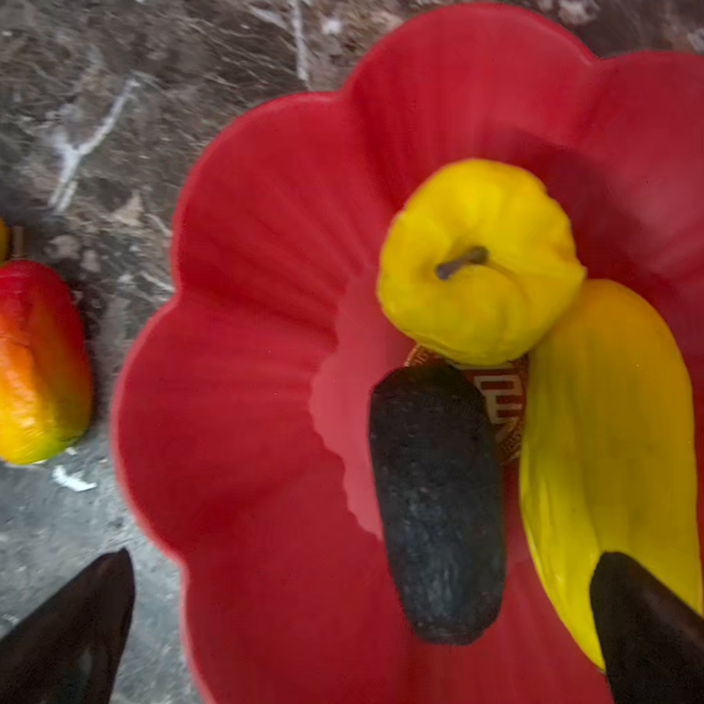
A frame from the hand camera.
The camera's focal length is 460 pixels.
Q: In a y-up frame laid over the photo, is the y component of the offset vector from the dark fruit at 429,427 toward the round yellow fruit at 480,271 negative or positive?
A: positive
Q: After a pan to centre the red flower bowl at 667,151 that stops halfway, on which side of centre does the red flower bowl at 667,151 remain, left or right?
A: right
